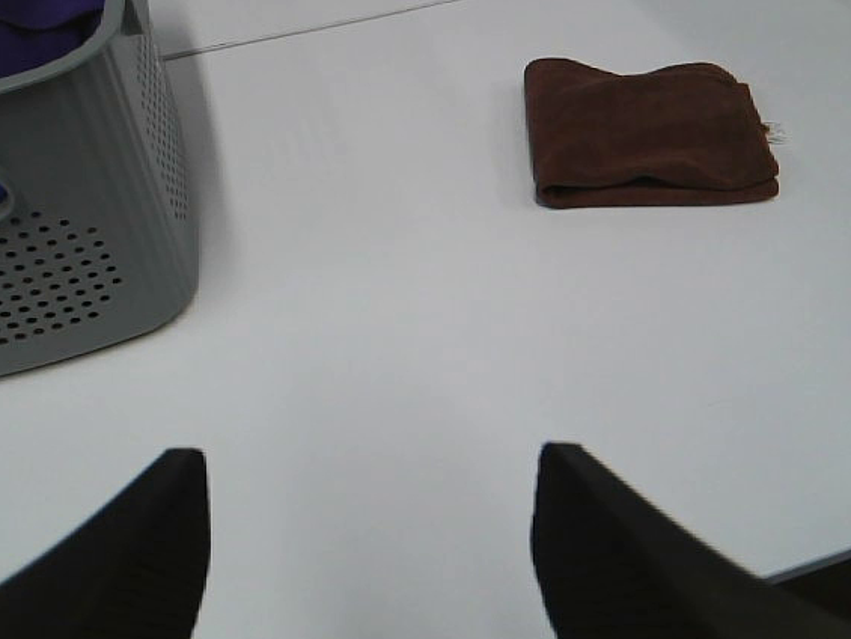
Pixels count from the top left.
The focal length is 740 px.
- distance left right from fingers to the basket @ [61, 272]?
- left 16.2 centimeters
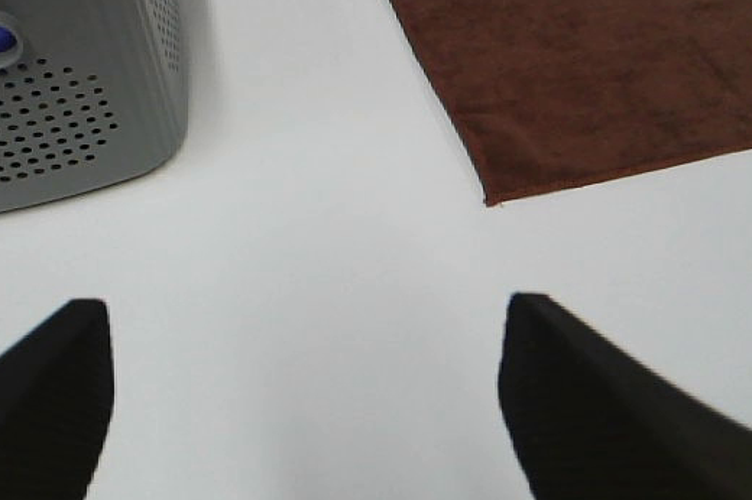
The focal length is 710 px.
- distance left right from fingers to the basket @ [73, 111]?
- left 12.9 centimeters
